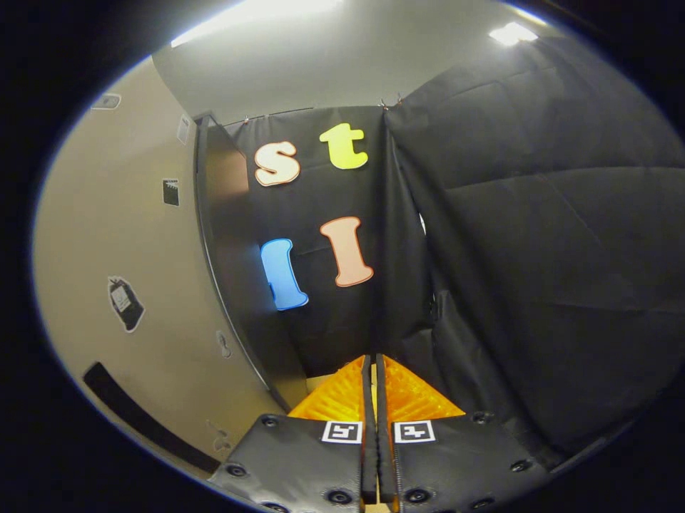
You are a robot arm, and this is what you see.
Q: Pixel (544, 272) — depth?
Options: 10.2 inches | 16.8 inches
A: 16.8 inches
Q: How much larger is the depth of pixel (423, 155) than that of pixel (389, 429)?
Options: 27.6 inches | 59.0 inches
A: 27.6 inches
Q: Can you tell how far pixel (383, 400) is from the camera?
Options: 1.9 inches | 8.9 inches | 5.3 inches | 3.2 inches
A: 3.2 inches
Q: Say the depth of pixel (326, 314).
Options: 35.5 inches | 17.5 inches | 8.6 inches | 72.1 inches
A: 35.5 inches
